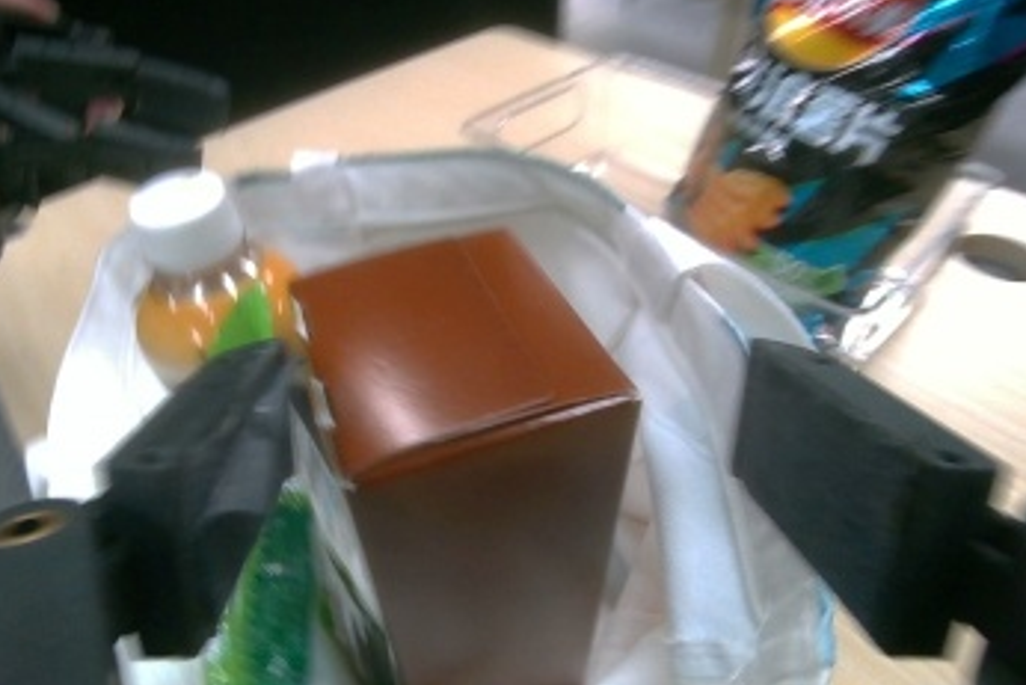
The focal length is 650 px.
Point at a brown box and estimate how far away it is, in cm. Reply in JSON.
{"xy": [475, 398], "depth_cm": 12.0}
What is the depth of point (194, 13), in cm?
119.0
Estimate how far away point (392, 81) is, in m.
0.648
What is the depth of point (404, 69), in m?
0.666
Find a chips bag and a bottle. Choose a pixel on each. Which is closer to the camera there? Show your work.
Chips bag: at (882, 60), depth ≈ 27.7 cm
Bottle: at (214, 300), depth ≈ 20.3 cm
Depths: 20.3 < 27.7
Closer: bottle
